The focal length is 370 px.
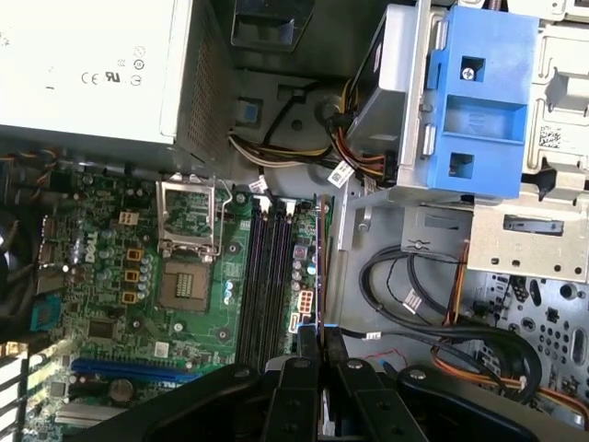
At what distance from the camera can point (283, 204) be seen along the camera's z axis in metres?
0.30

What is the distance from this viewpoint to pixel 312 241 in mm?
312

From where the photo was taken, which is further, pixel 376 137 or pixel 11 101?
pixel 376 137

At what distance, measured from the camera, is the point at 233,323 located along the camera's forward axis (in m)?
0.31

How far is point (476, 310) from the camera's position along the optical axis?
0.32m

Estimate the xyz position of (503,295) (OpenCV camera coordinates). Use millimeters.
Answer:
(176, 59, 304)

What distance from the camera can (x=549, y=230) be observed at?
0.562 ft

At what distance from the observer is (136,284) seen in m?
0.31

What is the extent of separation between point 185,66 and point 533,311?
0.28 m

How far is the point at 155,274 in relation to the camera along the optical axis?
31.1cm

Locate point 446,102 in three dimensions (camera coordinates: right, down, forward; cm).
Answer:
(6.9, -5.6, 16.4)

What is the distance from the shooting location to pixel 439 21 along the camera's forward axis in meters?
0.17

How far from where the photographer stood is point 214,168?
0.855 feet

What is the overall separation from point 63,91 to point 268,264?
0.19m

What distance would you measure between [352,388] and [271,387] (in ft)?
0.08

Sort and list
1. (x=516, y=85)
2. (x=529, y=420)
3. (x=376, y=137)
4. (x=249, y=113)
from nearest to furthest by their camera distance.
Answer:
(x=529, y=420), (x=516, y=85), (x=376, y=137), (x=249, y=113)

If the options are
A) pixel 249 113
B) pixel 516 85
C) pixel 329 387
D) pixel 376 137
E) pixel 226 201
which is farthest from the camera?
pixel 249 113

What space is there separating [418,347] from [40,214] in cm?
32.1

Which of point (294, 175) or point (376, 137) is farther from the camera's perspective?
point (294, 175)

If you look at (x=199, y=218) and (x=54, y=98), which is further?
(x=199, y=218)

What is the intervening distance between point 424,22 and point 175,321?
0.28 meters

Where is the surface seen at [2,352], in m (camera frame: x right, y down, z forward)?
(-0.231, 0.100, 0.284)

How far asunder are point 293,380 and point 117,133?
0.14 metres
